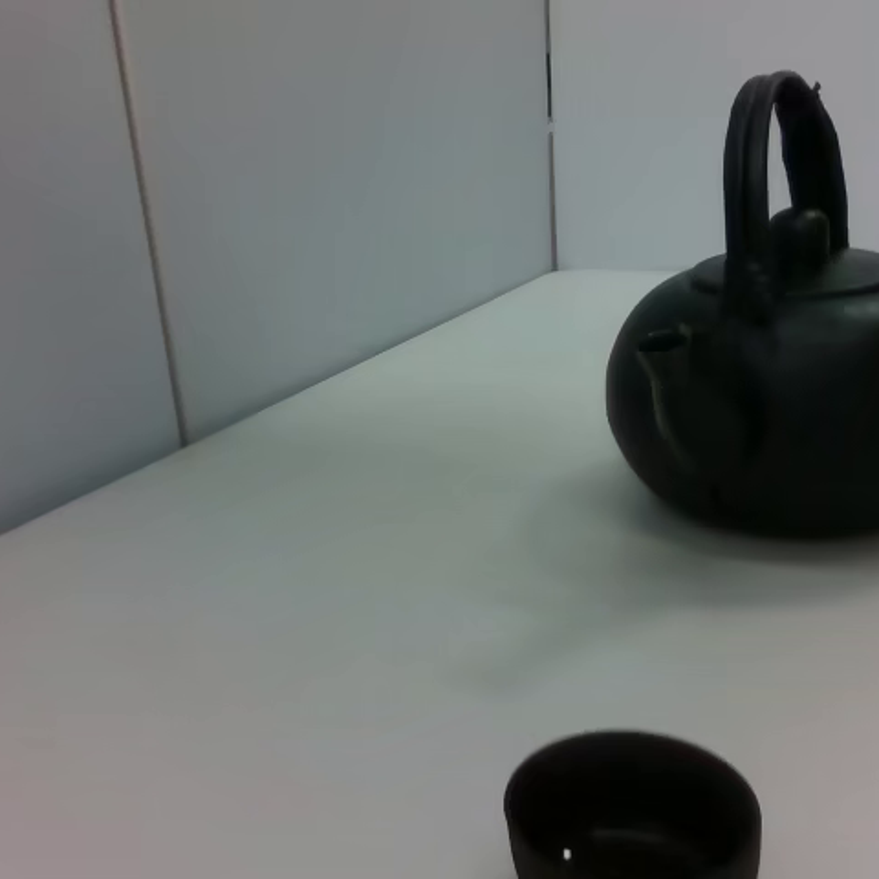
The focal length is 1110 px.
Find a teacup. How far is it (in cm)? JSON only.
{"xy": [632, 828], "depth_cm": 25.4}
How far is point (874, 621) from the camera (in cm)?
34.0
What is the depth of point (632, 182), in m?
0.797
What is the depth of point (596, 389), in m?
0.578
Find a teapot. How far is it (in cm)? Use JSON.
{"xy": [797, 412], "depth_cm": 36.1}
